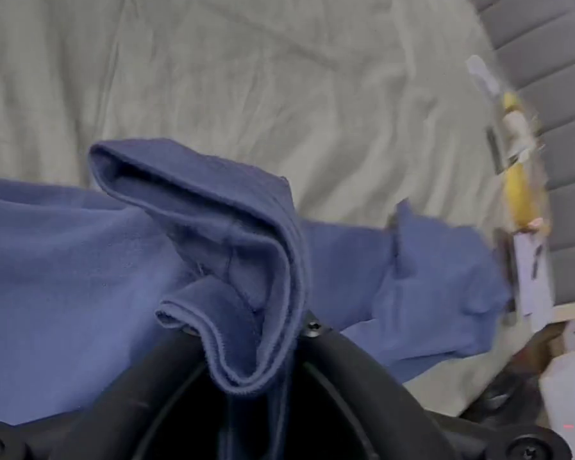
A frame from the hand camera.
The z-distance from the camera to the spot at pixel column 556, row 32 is 0.784 meters.
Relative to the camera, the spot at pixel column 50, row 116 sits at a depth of 0.143 meters.
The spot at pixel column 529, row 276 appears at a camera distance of 0.621 meters.
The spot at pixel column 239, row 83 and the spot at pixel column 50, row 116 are 0.130 meters apart.
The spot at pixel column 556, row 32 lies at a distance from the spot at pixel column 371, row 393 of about 1.210 meters.
